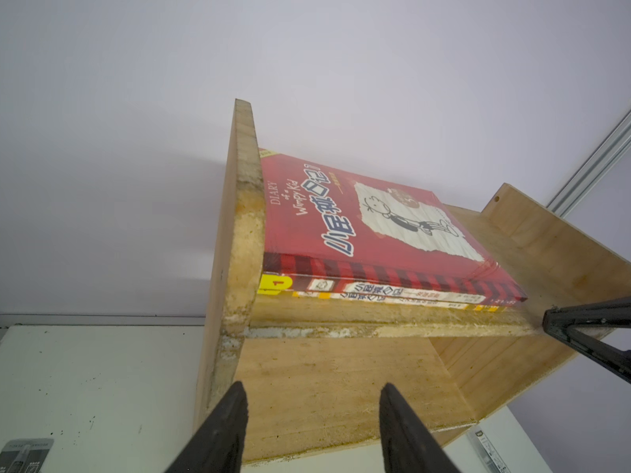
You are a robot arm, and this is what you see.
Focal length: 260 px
- How far does the camera sit from the yellow-spined book @ (x=348, y=293)?
- 0.162 meters.
- Looking at this photo, what's the depth of the point at (x=238, y=237)?
- 0.119 meters.
- Depth estimate for the point at (x=216, y=363), please.
- 0.149 meters.
- The point at (x=230, y=60): more than 0.2 meters from the lens or not?
- Yes.
